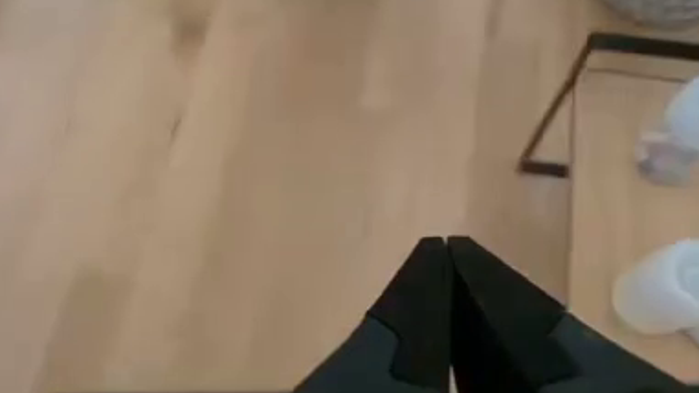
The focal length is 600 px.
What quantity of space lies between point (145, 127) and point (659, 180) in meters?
0.38

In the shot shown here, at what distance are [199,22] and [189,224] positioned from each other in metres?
0.18

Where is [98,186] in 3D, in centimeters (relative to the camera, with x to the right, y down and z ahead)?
(-19.5, -0.8, 48.1)

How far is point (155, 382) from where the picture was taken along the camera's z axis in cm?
42.8

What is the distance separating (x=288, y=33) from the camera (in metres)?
0.52

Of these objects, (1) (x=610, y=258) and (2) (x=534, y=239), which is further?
(2) (x=534, y=239)

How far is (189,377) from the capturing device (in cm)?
42.8

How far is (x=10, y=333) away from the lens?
1.464 feet

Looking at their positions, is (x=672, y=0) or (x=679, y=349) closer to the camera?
(x=679, y=349)

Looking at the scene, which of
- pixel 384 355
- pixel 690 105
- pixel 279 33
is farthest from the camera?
pixel 279 33

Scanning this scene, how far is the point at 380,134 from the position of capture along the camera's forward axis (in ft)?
1.58

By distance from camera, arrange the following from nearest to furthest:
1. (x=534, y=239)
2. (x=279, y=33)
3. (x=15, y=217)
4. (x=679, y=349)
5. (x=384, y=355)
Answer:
1. (x=384, y=355)
2. (x=679, y=349)
3. (x=534, y=239)
4. (x=15, y=217)
5. (x=279, y=33)

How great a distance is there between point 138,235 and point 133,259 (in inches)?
0.73

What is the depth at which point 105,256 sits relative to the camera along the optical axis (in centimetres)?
46.2

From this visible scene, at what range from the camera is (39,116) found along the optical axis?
506mm

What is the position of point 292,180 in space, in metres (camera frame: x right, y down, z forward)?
(-0.043, -0.013, 0.472)

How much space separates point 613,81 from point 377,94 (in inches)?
8.39

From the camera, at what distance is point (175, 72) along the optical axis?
51.2cm

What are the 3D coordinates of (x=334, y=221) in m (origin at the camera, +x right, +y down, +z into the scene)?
(-0.010, 0.018, 0.459)

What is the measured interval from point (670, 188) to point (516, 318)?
26.9cm

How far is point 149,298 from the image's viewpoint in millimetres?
448

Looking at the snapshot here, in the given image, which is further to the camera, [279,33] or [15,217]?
[279,33]

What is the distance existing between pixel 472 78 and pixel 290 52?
15.6 centimetres
